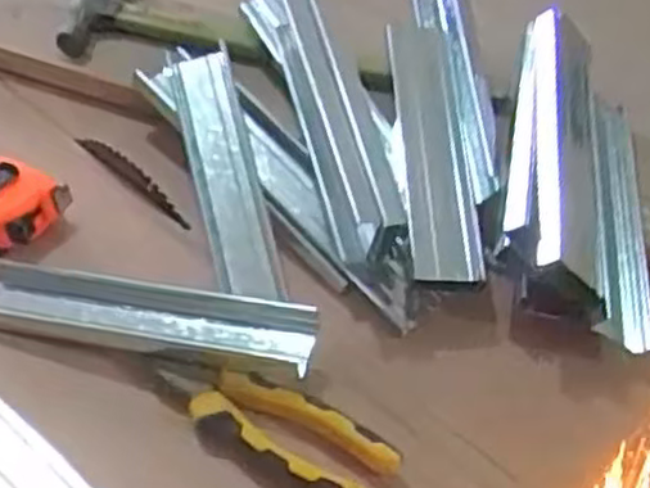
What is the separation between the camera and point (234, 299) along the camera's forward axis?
2.096ft

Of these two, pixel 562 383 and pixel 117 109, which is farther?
pixel 117 109

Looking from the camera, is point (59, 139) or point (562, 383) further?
point (59, 139)

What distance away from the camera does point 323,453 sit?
0.600 m

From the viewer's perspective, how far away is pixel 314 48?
2.487 feet

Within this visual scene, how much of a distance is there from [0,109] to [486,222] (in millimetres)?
417

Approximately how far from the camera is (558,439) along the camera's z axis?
2.043 ft

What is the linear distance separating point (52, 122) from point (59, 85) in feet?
0.113

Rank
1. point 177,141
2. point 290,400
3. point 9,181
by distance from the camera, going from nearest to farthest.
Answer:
point 290,400, point 9,181, point 177,141

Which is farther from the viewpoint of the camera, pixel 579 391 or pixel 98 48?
pixel 98 48

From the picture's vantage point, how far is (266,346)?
629 mm

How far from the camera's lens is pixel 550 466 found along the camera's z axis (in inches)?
24.06

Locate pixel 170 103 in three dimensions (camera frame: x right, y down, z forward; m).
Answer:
(-0.123, -0.112, 0.760)

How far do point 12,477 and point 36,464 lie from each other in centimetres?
1.6

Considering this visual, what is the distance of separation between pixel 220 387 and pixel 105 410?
0.266 ft

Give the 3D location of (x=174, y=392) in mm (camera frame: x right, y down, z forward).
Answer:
(-100, 98, 622)

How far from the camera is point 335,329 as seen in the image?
26.97 inches

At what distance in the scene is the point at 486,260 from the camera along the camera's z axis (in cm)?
70.4

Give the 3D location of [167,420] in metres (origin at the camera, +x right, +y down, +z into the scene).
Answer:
(-0.104, 0.117, 0.622)

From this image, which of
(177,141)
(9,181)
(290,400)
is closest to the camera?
(290,400)

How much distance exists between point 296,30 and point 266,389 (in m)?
0.317

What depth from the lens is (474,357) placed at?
26.46 inches

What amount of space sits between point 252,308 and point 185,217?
0.396 feet
